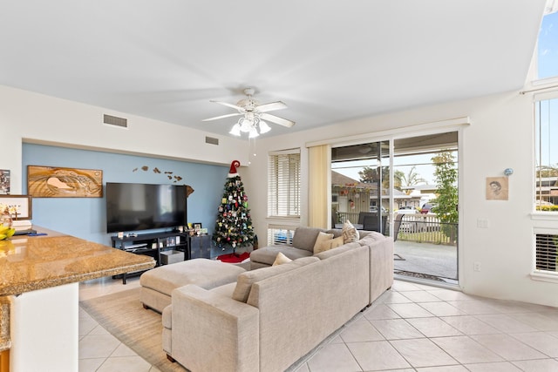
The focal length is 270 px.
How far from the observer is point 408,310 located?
3156 millimetres

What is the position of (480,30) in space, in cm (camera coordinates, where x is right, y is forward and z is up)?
(163, 217, 125)

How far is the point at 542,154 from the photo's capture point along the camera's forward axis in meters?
3.31

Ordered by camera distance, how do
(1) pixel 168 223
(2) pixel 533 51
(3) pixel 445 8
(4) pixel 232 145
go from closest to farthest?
(3) pixel 445 8, (2) pixel 533 51, (1) pixel 168 223, (4) pixel 232 145

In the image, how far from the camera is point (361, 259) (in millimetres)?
2957

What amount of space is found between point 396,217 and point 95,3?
442cm

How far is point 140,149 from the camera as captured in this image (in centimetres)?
440

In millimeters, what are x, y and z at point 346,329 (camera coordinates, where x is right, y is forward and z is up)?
(683, 2717, -1454)

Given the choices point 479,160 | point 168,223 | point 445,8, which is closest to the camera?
point 445,8

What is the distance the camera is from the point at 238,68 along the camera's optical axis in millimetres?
2746

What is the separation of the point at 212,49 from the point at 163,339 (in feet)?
8.24

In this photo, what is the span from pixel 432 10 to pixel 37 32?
10.1ft

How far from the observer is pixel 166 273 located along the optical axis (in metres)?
3.06

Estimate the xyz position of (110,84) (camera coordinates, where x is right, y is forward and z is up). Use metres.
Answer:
(-1.97, 3.13, 1.19)

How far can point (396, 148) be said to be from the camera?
4395mm

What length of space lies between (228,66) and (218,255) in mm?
4321

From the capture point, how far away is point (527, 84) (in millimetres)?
3303

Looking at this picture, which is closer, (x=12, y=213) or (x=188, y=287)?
(x=188, y=287)

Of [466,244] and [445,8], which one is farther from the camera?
[466,244]

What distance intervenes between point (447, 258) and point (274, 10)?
4169mm

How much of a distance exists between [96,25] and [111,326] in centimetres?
280

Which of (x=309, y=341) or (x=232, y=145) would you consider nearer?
(x=309, y=341)

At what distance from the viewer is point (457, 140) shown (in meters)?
3.87
